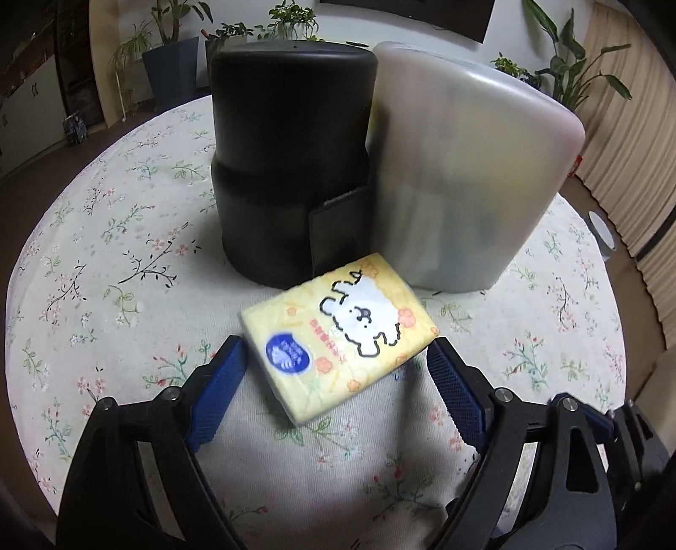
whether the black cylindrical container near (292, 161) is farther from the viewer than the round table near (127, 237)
No
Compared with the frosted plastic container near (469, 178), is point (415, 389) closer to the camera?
No
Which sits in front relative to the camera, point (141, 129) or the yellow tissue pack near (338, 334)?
The yellow tissue pack near (338, 334) sits closer.
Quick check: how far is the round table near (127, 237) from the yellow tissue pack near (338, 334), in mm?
Looks like 166 mm.
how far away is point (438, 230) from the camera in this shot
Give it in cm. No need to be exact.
Approximately 11 cm.
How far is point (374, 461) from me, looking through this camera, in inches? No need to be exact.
About 4 in from the camera.
